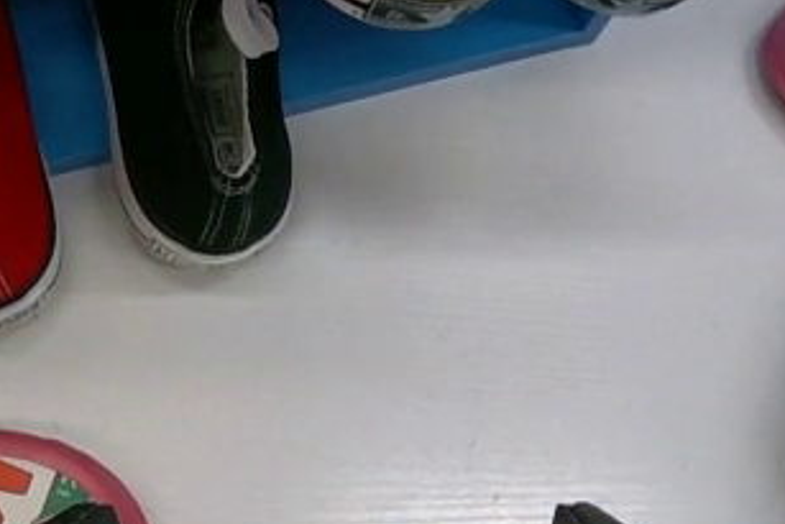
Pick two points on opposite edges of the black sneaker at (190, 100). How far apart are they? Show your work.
True size ≈ 6.1 cm
Edges: (111, 113), (280, 87)
Size in the image = sqrt((280 - 111)^2 + (113 - 87)^2) = 171 px
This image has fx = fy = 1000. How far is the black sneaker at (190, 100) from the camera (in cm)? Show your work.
Depth = focal length * true size / size in the image = 1000 * 6.1 / 171 = 35.7 cm
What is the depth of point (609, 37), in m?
0.46
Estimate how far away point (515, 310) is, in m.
0.42
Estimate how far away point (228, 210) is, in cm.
33.5
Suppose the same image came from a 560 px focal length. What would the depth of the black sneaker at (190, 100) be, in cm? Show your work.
Depth = focal length * true size / size in the image = 560 * 6.1 / 171 = 20.0 cm
